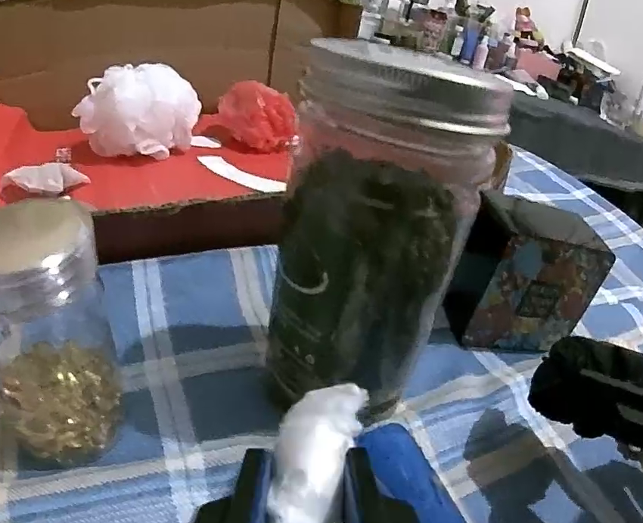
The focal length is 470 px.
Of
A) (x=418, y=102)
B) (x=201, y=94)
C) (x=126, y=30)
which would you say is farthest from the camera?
(x=201, y=94)

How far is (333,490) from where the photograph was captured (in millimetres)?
101

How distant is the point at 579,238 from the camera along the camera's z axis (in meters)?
0.196

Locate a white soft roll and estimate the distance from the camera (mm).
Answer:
(313, 471), 102 mm

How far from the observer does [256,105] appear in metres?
0.359

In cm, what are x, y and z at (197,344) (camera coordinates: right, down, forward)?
(-5.1, 3.4, 18.5)

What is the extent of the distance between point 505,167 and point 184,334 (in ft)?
0.744

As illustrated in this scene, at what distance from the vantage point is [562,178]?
50.0 cm

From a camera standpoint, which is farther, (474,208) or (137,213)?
(137,213)

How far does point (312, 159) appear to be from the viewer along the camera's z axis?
120mm

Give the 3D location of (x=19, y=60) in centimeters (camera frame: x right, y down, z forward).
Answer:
(-26.2, -19.4, 32.4)

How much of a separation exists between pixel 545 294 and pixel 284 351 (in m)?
0.131

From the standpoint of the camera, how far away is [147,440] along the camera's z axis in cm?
14.2

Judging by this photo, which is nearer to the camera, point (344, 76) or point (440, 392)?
point (344, 76)

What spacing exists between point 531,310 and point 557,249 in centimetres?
3.6

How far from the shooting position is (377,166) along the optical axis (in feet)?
0.359

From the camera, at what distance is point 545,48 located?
4.988 feet

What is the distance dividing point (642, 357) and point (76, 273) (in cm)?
18.4
